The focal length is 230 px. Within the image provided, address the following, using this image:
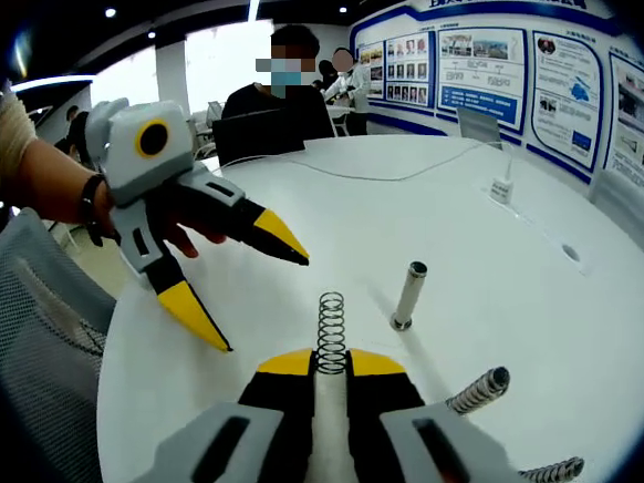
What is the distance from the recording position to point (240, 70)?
3.244 m

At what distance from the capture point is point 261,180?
0.414 metres

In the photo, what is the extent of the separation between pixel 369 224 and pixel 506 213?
9.65 inches

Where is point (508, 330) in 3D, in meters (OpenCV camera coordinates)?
(0.154, 0.075, 0.137)

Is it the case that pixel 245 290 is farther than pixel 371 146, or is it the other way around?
pixel 371 146

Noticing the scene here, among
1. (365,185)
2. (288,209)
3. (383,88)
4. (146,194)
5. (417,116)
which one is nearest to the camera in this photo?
(146,194)

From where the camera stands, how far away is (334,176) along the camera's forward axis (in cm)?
40.5

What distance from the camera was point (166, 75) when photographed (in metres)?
2.766

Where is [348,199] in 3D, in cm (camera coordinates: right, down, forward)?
(3.7, -5.9, 32.9)

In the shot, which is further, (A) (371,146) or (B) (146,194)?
(A) (371,146)

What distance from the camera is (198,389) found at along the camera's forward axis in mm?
119

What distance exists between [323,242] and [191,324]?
16.7cm

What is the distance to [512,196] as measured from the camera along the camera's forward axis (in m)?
0.345

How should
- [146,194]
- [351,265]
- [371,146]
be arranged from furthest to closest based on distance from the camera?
[371,146], [351,265], [146,194]

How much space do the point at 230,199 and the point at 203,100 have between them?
15.271 ft

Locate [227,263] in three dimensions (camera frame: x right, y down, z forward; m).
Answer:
(-0.098, 0.022, 0.227)

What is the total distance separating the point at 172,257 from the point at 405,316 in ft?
0.522

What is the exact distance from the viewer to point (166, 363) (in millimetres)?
132

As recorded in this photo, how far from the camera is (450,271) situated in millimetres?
201

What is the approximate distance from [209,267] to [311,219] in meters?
0.134

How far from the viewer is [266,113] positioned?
0.469m

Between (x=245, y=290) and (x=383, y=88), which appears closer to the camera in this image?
(x=245, y=290)

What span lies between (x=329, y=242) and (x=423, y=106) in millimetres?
3096
